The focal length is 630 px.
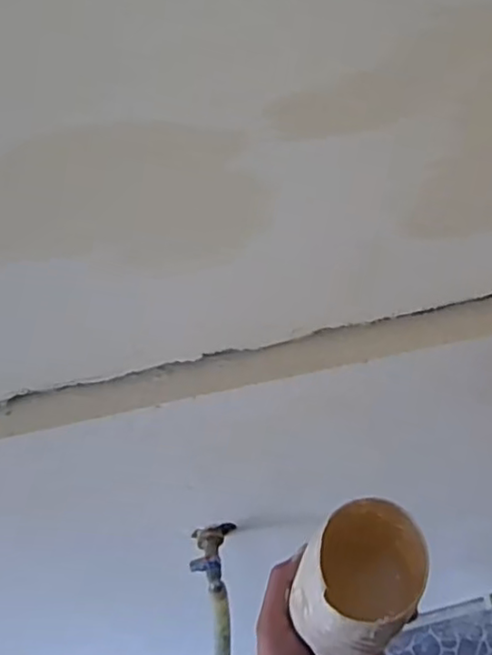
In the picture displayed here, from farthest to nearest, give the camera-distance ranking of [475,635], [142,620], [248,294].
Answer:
[142,620] > [475,635] > [248,294]

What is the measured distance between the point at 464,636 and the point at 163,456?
0.843 metres

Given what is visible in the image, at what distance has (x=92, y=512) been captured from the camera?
1736 millimetres

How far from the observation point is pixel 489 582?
144.3cm

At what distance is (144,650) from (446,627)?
0.731m

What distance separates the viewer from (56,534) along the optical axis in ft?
5.735

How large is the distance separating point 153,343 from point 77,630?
134.0 cm

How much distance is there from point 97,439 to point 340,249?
134.9 centimetres

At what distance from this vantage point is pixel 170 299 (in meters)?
0.564

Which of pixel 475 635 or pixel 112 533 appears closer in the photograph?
pixel 475 635

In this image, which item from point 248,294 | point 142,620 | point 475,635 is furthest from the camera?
point 142,620

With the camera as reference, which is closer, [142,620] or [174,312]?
[174,312]

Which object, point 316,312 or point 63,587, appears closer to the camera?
point 316,312

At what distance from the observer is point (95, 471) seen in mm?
1724

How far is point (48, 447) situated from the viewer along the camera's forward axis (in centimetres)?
178.5

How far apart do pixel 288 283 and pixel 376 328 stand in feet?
0.363

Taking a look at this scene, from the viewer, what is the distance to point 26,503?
179.1 centimetres

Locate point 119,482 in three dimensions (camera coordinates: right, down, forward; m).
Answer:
(-0.312, 0.390, 1.718)

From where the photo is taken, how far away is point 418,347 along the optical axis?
574mm

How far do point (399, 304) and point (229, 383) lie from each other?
17.5 centimetres

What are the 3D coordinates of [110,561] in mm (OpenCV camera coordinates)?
(-328, 581, 1702)

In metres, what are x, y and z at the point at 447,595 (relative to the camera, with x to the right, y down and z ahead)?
(0.476, 0.623, 1.471)

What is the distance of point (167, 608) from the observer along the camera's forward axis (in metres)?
1.667
